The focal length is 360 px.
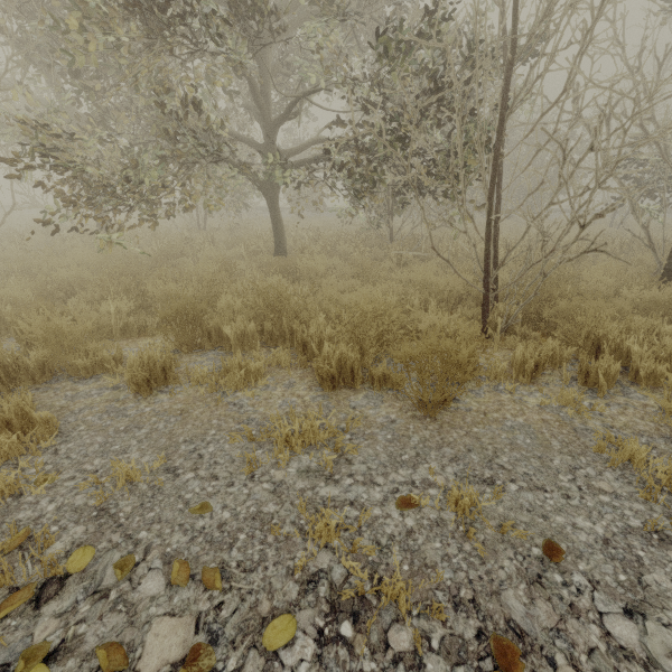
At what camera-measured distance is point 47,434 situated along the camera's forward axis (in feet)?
8.55

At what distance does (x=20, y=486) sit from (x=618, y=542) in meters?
3.31

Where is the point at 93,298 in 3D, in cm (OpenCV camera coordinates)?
(-374, -57, 563)

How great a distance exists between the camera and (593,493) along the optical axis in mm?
2088

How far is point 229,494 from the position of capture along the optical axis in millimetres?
2105

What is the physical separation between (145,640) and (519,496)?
1.96 m

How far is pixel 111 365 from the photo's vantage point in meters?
3.52

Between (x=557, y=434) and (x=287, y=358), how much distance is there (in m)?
2.42

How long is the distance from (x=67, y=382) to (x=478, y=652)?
12.3 feet

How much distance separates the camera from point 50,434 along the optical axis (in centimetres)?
263

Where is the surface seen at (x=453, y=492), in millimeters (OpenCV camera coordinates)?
(676, 904, 2033)

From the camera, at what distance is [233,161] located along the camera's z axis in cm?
746

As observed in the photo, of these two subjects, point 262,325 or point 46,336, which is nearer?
point 46,336

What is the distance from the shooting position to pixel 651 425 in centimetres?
272

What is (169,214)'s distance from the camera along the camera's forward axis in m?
7.15

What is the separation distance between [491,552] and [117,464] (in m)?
2.29

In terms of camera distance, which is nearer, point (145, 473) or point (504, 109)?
point (145, 473)

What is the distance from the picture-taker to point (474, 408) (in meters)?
2.95

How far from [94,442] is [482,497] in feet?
8.58

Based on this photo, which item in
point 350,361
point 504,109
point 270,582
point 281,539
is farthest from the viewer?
point 504,109

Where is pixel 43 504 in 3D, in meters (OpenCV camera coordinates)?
(-1.66, 0.96, 2.05)

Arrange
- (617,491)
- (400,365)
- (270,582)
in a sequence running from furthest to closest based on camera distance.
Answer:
(400,365) > (617,491) > (270,582)

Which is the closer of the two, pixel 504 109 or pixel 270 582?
pixel 270 582
